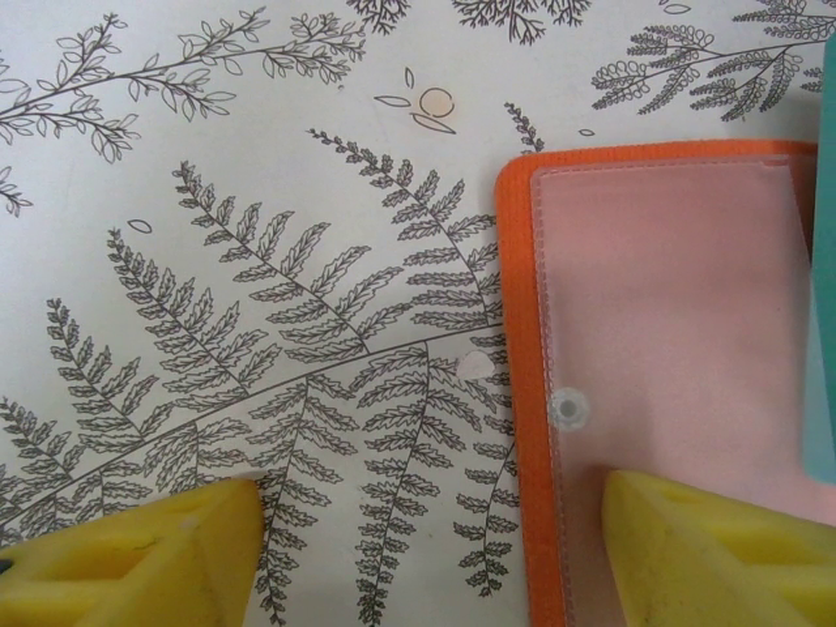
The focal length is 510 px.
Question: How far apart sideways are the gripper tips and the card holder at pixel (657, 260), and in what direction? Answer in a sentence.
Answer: I'd say 0.046 m right.

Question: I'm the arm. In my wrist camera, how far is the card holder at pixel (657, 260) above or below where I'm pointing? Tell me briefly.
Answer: A correction of 0.037 m up.

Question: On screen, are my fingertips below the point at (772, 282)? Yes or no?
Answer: Yes.

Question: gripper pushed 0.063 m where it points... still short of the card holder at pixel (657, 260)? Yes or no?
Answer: no

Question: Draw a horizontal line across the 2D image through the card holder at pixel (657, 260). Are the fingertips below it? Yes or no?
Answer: Yes.

